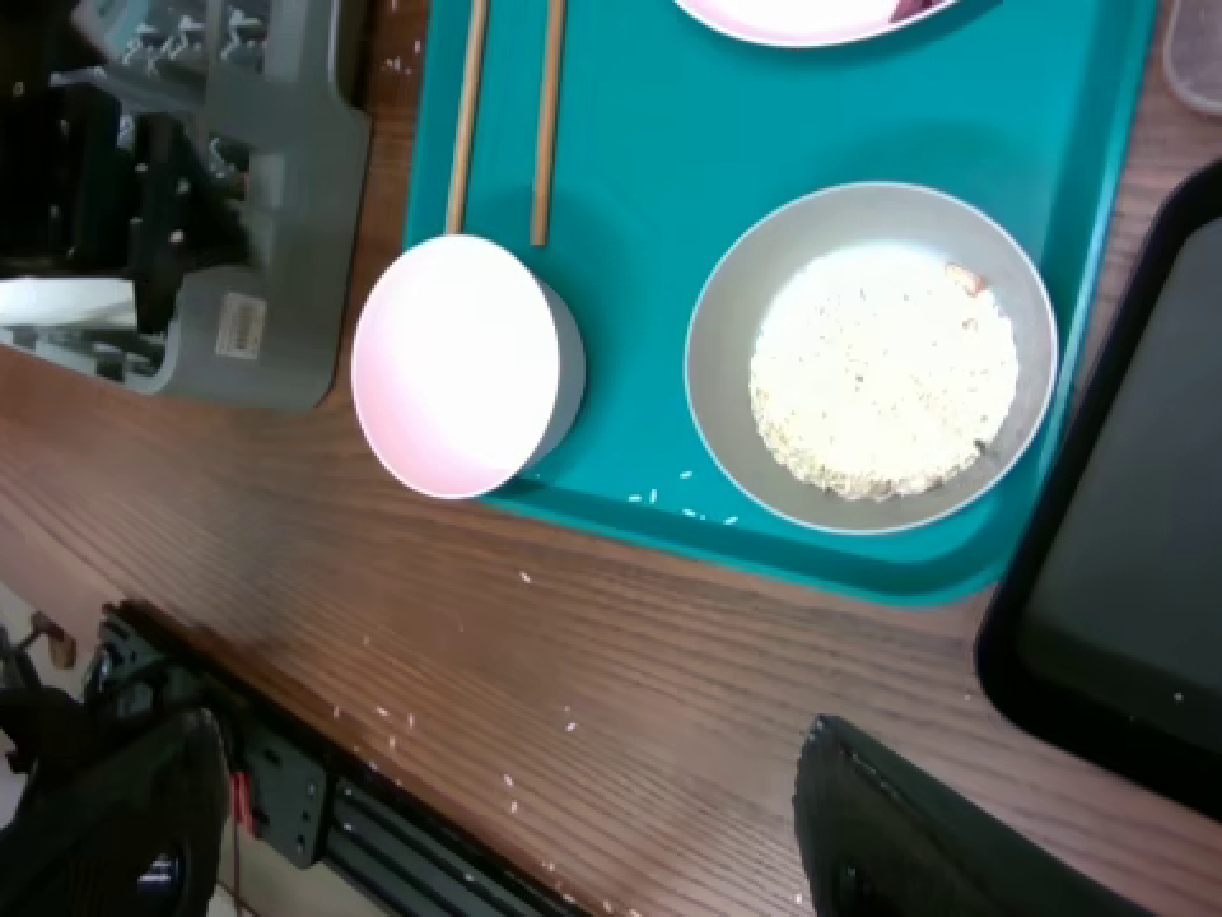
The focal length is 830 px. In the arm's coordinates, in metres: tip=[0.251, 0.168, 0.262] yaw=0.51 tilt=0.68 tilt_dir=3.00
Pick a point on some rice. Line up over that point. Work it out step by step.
Rice: pixel (884, 373)
Going straight down, the gripper lands at: (865, 537)
Error right in the picture ≈ 0.002 m
Error up in the picture ≈ 0.059 m
Picture right, in the arm's axes = (cos(yaw), sin(yaw)) = (cos(0.51), sin(0.51)) = (0.873, 0.488)
Picture up, in the arm's axes = (-sin(yaw), cos(yaw)) = (-0.488, 0.873)
Move = error right × picture right + error up × picture up = 0.002 × (0.873, 0.488) + 0.059 × (-0.488, 0.873) = (-0.027, 0.052) m
Target = tip + move = (0.251, 0.168) + (-0.027, 0.052) = (0.224, 0.220) m
Length of the move = √((-0.027)² + 0.052²) = 0.059 m
Lined up to begin with (within 0.02 m)? 0.059 ≥ 0.02, so no
